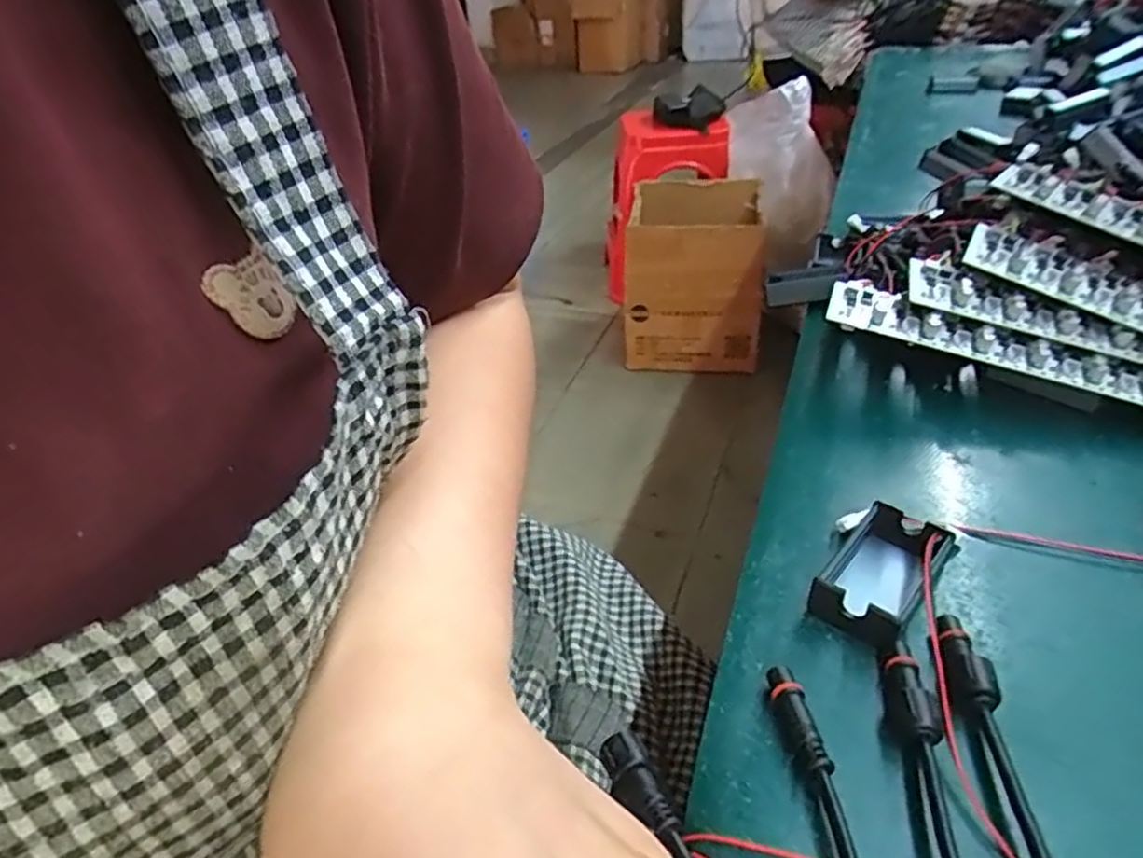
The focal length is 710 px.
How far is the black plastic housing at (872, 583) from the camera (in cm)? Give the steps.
Opposite edges: (929, 522), (855, 637)
True size ≈ 4.9 cm
Apparent size = √((929 − 855)² + (637 − 522)²) = 137 px
Distance from the camera = focal length × true size ÷ apparent size = 710 × 4.9 ÷ 137 = 25.4 cm
